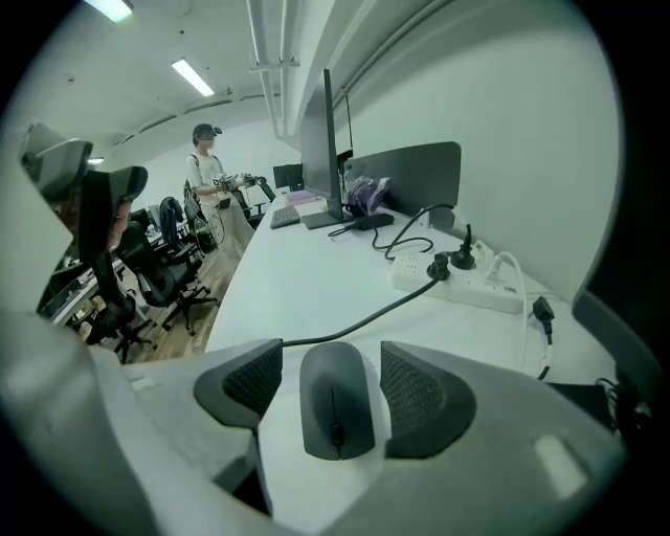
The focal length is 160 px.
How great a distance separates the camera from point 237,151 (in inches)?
118.25

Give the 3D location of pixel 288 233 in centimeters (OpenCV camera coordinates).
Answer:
(-16.8, -12.1, 56.8)

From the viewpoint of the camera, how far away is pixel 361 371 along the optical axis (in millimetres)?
130

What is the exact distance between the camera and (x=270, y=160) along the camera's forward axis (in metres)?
3.317

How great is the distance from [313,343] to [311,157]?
597 millimetres

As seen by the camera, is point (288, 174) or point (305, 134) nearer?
point (305, 134)

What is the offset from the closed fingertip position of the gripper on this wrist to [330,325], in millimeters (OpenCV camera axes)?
(2, 26, 101)

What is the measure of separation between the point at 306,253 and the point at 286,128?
4237 mm

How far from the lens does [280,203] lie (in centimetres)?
135.8

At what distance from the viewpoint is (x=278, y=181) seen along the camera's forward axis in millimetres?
2276

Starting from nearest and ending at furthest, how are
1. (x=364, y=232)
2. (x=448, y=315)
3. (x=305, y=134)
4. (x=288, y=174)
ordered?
1. (x=448, y=315)
2. (x=364, y=232)
3. (x=305, y=134)
4. (x=288, y=174)

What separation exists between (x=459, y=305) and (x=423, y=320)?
69 millimetres

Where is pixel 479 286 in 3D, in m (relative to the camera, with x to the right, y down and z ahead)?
(0.216, 0.029, 0.185)

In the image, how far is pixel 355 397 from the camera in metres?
0.106

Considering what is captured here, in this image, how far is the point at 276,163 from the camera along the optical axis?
338.9 centimetres

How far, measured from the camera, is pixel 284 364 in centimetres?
16.1

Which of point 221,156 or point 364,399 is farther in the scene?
point 221,156

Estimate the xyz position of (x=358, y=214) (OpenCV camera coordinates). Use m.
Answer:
(0.102, -0.218, 0.634)

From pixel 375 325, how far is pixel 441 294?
0.114 meters

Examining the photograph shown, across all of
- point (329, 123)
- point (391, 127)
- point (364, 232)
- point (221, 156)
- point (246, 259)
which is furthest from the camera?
point (221, 156)

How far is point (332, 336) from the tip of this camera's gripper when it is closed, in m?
0.073

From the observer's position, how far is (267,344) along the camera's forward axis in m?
0.081

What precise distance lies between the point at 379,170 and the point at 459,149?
0.385 m

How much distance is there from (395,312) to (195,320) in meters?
1.852

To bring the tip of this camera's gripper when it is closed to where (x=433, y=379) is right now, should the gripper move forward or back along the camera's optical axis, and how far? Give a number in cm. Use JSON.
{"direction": "back", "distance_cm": 6.2}

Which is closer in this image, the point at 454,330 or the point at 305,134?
the point at 454,330

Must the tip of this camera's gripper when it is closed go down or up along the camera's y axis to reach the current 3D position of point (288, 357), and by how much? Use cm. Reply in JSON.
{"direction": "down", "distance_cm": 5.4}
